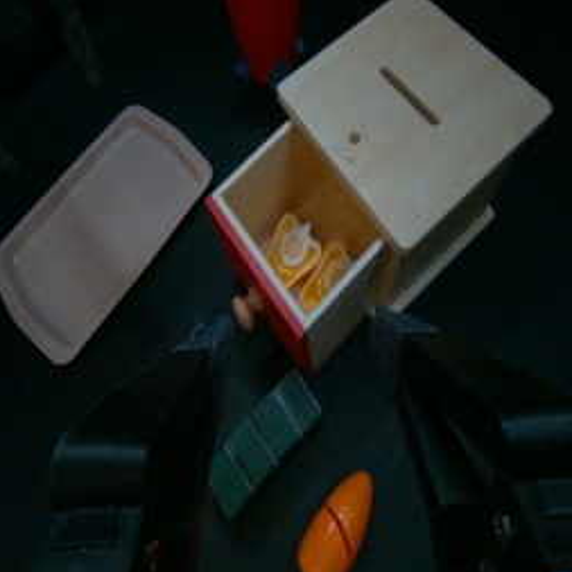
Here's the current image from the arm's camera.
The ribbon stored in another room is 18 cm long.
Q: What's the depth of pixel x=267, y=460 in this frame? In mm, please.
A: 254mm
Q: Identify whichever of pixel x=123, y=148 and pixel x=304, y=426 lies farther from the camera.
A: pixel x=123, y=148
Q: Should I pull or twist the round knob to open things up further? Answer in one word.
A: Pull
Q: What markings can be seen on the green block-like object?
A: It has thin, pale lines running across it that divide it into sections.
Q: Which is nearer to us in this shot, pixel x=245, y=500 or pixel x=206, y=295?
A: pixel x=245, y=500
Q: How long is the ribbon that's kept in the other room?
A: 18 cm
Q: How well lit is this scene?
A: Dim, with dark surroundings
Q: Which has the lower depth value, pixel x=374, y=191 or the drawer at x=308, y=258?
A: pixel x=374, y=191
